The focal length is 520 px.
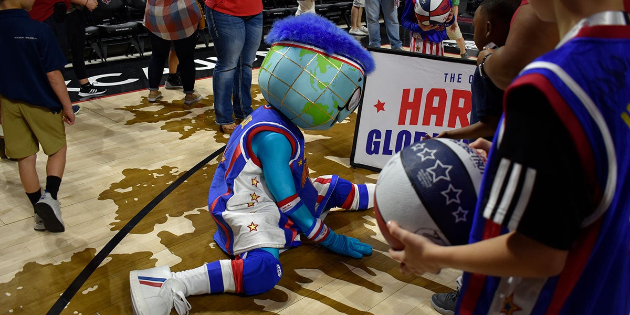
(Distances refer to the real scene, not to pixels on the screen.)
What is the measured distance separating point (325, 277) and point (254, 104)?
3114 mm

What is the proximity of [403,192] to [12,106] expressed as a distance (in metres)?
2.57

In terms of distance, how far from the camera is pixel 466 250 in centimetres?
100

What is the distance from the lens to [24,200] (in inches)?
135

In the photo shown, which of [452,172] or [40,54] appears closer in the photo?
[452,172]

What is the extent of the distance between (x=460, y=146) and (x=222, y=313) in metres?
1.49

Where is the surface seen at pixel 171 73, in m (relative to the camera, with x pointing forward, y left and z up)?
(5.99, 1.65, 0.97)

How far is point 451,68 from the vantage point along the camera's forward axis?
3518mm

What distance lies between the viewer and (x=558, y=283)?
1.01m

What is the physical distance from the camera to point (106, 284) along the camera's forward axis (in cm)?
255

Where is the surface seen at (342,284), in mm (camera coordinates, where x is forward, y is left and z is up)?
(2553, -135, -625)

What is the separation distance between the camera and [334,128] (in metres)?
4.73

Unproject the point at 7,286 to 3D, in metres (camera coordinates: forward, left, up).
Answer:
(2.54, 1.51, -0.63)

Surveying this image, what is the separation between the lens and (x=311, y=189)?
2842mm

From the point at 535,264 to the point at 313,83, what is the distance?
5.54 feet

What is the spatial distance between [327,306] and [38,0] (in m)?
3.70

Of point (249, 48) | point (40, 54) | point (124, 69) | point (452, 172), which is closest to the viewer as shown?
point (452, 172)

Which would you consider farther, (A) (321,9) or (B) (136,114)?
(A) (321,9)

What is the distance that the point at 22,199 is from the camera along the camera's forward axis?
3.44m

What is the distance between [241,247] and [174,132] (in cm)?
241

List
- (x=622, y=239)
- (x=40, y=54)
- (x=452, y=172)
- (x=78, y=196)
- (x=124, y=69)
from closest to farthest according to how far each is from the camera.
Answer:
(x=622, y=239) → (x=452, y=172) → (x=40, y=54) → (x=78, y=196) → (x=124, y=69)

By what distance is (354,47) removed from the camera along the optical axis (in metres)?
2.52

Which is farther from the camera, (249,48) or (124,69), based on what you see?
(124,69)
